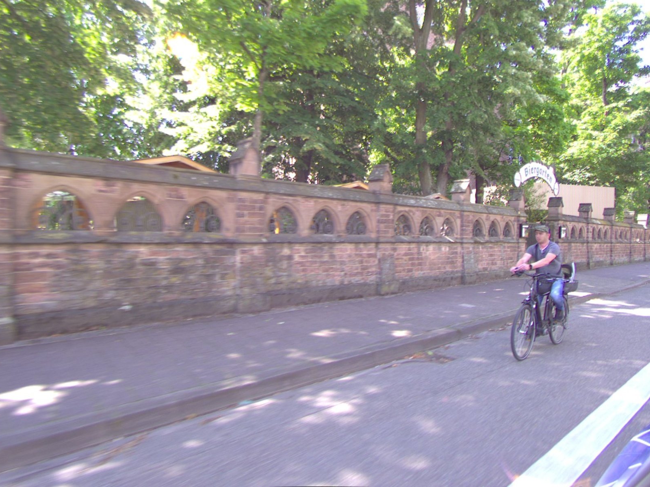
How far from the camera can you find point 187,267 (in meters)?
6.18

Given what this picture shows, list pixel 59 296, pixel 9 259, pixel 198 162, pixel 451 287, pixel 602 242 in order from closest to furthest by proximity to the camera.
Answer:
1. pixel 9 259
2. pixel 59 296
3. pixel 198 162
4. pixel 451 287
5. pixel 602 242

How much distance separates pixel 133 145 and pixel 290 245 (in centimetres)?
2214

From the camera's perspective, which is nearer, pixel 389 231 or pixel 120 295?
pixel 120 295

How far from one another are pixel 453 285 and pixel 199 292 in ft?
22.9

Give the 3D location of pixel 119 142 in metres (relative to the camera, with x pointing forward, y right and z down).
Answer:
(24.10, -12.36, -5.84)

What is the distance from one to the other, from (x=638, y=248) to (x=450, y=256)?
19.4m

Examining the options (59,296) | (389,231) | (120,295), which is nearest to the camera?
(59,296)

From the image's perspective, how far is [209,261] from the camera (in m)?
6.40

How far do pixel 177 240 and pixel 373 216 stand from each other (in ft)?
14.6

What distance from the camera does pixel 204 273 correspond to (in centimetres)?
633

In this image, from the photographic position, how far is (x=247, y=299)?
21.8ft

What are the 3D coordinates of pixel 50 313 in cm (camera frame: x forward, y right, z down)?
(499, -341, 83)

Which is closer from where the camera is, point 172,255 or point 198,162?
point 172,255

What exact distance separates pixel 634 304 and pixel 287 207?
27.2ft

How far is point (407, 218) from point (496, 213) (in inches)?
164

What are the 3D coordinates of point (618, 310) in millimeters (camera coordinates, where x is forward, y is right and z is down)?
(8630, 6235, 1367)

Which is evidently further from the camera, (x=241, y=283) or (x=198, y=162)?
(x=198, y=162)

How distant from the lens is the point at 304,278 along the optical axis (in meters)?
7.68

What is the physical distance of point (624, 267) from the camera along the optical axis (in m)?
18.5

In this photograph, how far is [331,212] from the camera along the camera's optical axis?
8309 millimetres

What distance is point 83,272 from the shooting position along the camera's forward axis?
17.3 ft

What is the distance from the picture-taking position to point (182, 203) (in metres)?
6.14
